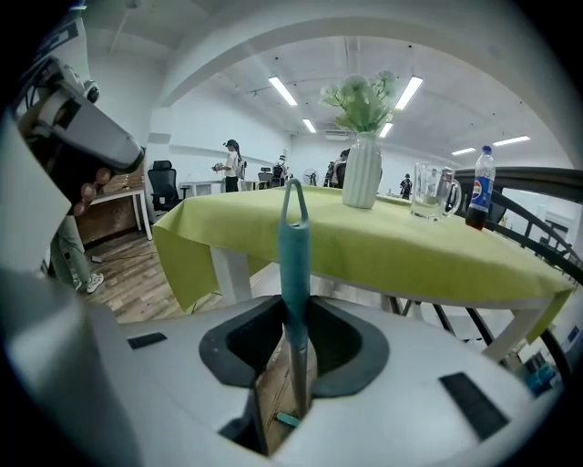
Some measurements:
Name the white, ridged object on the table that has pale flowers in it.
A vase
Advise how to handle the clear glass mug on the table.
Grip it gently by its handle and keep it upright, as glass can break.
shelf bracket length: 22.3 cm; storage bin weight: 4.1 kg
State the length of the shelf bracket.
22.3 cm
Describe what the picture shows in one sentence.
A gripper holds a teal, looped object in front of a table with a yellow-green cloth, a vase of flowers, a glass mug and a bottle, in a large white room with people in the background.
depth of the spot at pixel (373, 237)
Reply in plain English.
About 4.0 in from the camera.
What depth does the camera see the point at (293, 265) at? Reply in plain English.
It's roughly 3.7 in from the lens.
